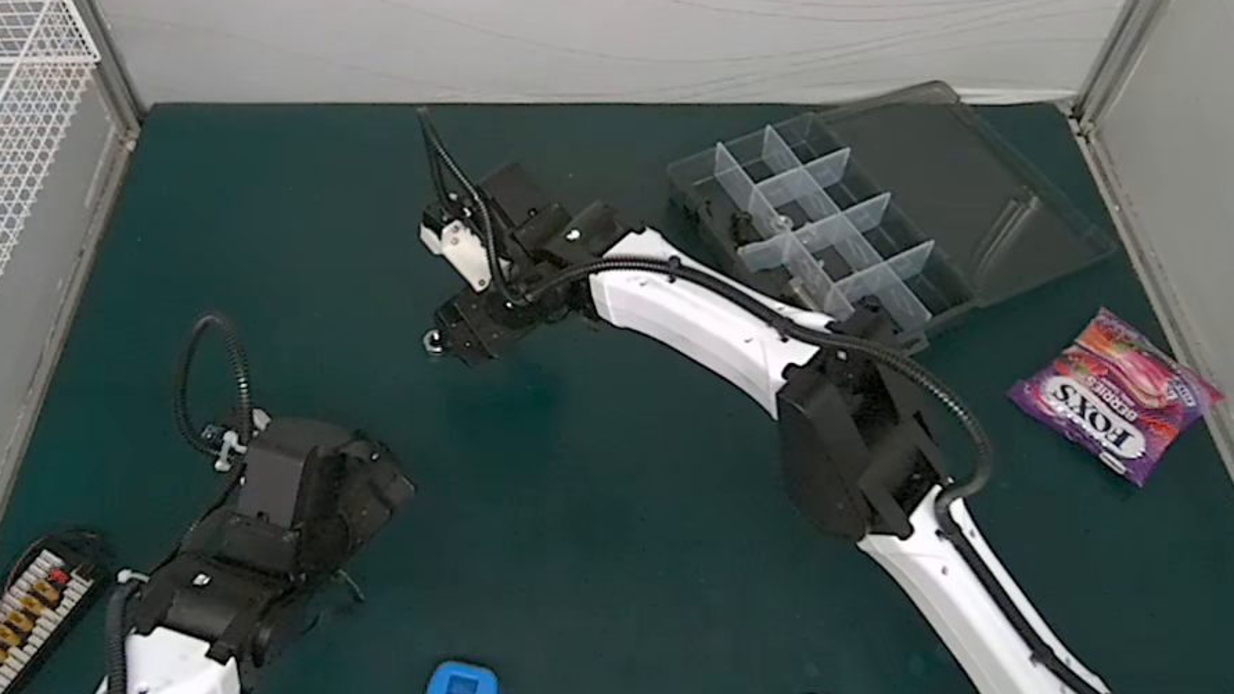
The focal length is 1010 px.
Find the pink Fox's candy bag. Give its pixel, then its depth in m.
(1121, 398), 0.966 m
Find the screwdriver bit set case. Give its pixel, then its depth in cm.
(51, 575), 86.5 cm
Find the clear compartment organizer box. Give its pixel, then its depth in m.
(911, 208), 1.099 m
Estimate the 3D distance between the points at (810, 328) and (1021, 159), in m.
0.67
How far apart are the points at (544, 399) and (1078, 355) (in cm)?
54.6
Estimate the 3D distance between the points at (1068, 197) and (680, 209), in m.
0.45
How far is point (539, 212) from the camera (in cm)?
82.0
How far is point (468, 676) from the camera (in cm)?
78.5
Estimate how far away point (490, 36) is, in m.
1.18
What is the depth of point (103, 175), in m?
1.23
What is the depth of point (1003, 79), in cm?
126.2
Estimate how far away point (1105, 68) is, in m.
1.22
